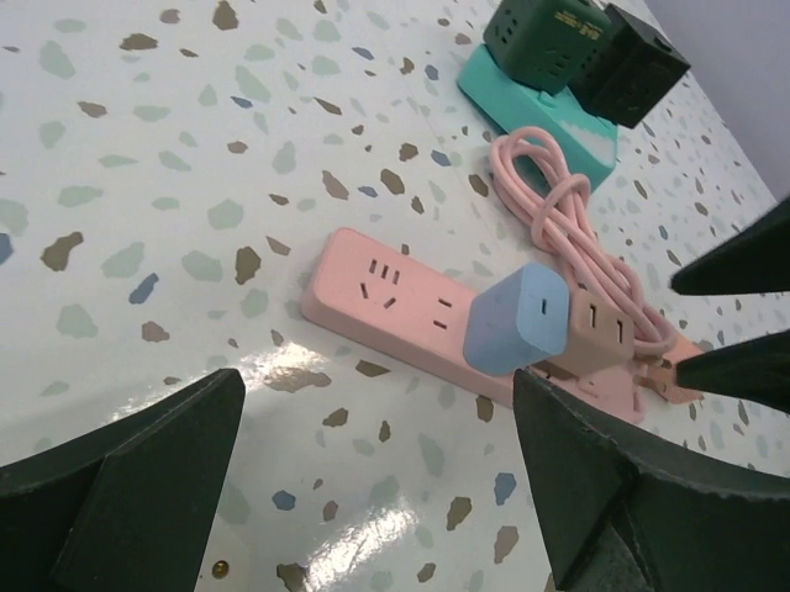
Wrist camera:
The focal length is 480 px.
To slide the plug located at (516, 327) toward the centre of the photo, which side of it should you push on, left or right?
1) left 2) right
2) right
The arm must reach the pink power strip, starting from the plug; which direction across the image is that, right or left?
1) left 2) right
1) left
Which of the teal power block located at (585, 136) or the plug would a ball rolled straight from the camera at constant speed take longer to hit, if aimed at each in turn?
1) the plug 2) the teal power block
2) the teal power block
To slide the teal power block located at (585, 136) toward the pink power strip, which way do I push it, right or left, from the camera's view?
1) right 2) left
2) left
With only the camera's flash as light, would the teal power block located at (585, 136) receive more flash light than the plug?
1) yes 2) no
2) no
With y measured upward from the image's bottom edge, which of the pink power strip or the teal power block located at (585, 136) comes first when sorting by y ascending?
1) the pink power strip 2) the teal power block
1) the pink power strip
